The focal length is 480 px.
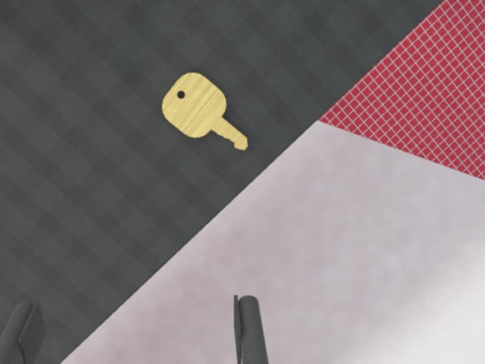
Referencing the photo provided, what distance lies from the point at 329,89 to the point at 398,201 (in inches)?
14.86

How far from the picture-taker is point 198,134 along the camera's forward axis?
23.5 centimetres

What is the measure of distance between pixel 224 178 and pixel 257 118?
35mm

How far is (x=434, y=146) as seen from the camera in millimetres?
1159

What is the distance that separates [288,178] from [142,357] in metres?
0.397

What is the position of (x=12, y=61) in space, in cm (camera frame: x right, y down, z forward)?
(-10.5, -5.5, 21.5)

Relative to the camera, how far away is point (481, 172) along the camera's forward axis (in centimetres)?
119.6

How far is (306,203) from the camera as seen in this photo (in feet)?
2.497

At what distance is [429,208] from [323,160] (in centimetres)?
31.5

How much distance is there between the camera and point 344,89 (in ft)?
0.807

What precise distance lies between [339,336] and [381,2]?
34.6 cm

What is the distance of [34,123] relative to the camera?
8.80 inches

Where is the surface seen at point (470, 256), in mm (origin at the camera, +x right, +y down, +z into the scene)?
(203, 67, 445)

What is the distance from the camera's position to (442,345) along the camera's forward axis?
1.297ft

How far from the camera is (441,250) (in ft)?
1.563

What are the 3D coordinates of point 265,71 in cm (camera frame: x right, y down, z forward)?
(1.1, -5.4, 23.7)

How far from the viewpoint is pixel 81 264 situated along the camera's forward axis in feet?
0.800
